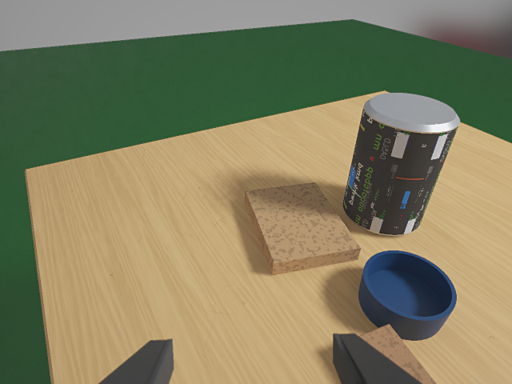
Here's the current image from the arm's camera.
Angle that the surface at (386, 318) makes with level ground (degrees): 88°
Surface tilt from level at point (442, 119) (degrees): 1°
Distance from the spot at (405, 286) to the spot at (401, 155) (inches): 3.9 inches
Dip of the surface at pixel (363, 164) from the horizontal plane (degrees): 90°
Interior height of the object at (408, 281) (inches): 0.7 inches
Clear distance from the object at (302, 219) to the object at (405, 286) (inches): 0.7 inches
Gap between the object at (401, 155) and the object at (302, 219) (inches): 0.6 inches
